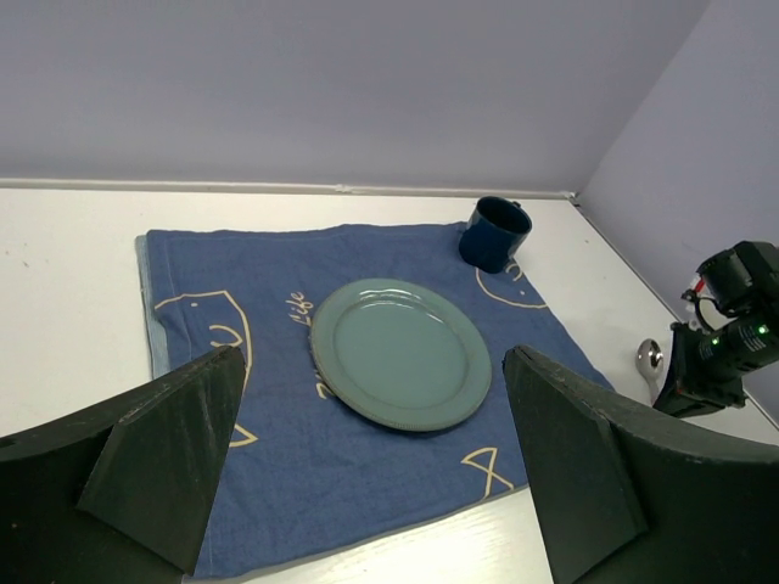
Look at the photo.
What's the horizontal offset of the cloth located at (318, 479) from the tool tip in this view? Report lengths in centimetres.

6.2 centimetres to the left or so.

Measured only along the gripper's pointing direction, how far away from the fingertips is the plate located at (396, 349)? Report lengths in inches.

9.0 inches more.

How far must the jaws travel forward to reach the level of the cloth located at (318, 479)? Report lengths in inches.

About 2.5 inches, forward only.

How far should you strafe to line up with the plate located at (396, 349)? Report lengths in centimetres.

Maybe 1.0 centimetres to the right.

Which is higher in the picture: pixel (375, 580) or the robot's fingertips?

In the picture, the robot's fingertips appear higher than pixel (375, 580).

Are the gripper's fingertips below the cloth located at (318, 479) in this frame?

No.

